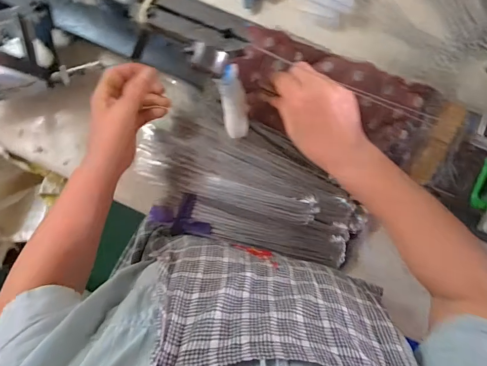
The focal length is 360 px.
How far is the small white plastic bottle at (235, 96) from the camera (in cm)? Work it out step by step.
Opposite edges: (227, 65), (240, 138)
Physical size ~ 8.3 cm
Size in the image = sqrt((240 - 227)**2 + (138 - 65)**2) = 74 px
Depth = focal length * physical size / size in the image = 360 * 8.3 / 74 = 40.4 cm
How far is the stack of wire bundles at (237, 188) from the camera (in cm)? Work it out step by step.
Opposite edges: (137, 163), (365, 217)
Physical size ~ 31.7 cm
Size in the image = sqrt((365 - 137)**2 + (217 - 163)**2) = 234 px
Depth = focal length * physical size / size in the image = 360 * 31.7 / 234 = 48.8 cm
